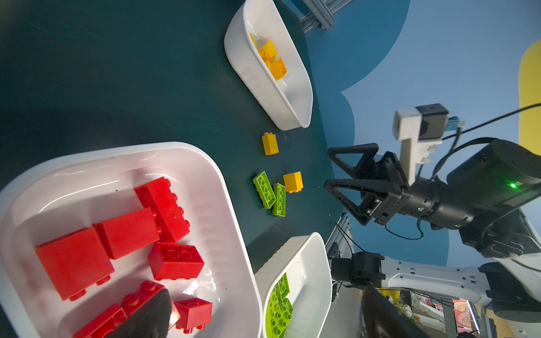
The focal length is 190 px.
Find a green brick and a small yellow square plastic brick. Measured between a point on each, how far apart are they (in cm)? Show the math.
Green brick: at (262, 182), depth ≈ 36.3 cm
Small yellow square plastic brick: at (269, 137), depth ≈ 39.2 cm
Difference across the image ≈ 8.7 cm
Depth difference = 39.2 - 36.3 = 2.9 cm
Straight-line distance = √(difference across the image² + depth difference²) = √(8.7² + 2.9²) = 9.2 cm
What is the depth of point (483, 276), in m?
0.406
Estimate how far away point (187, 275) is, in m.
0.206
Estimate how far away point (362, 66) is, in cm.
66.0
